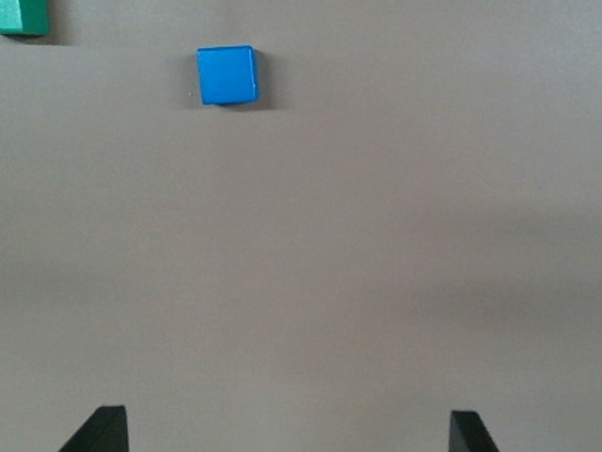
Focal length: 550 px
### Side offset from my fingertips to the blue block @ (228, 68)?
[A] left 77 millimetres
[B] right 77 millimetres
A

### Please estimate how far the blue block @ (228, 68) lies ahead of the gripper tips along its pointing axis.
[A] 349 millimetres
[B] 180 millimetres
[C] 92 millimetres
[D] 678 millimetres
A

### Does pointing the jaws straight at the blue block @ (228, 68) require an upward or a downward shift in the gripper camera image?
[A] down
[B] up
B

